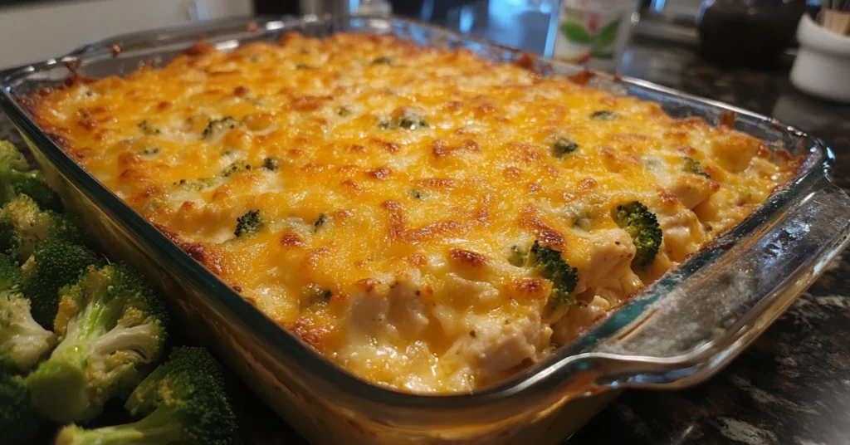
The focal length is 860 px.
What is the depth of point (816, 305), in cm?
36.2
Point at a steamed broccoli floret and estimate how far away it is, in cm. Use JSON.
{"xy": [99, 343], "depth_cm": 28.3}
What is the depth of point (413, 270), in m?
0.29
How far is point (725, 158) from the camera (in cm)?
38.5
